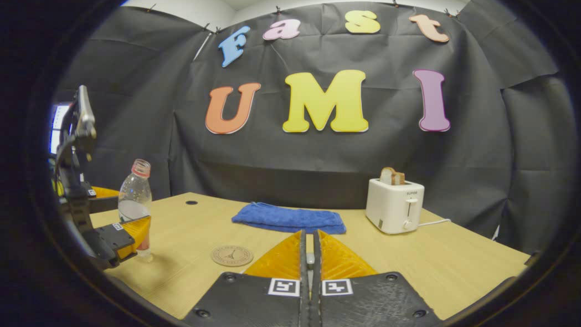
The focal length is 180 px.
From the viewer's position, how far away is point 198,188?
890 mm

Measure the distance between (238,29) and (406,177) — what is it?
1507 mm

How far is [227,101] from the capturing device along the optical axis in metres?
0.853

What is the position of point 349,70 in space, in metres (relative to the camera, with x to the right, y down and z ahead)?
(0.252, -0.471, 0.650)

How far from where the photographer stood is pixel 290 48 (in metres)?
0.749

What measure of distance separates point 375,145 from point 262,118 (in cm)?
50.7

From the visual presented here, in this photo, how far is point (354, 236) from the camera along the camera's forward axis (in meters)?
0.442

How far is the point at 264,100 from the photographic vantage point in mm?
783

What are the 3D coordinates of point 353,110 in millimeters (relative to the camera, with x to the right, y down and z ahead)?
(248, -241, 648)

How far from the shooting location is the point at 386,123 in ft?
1.936

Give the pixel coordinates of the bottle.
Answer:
(134, 205)

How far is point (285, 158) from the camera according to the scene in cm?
73.1

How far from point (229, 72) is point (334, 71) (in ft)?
2.032

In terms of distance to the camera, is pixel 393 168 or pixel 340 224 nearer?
pixel 340 224

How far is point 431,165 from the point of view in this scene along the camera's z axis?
1.730ft

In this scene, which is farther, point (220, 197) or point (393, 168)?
point (220, 197)

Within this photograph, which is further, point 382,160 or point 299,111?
point 299,111

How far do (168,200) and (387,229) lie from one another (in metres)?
0.889
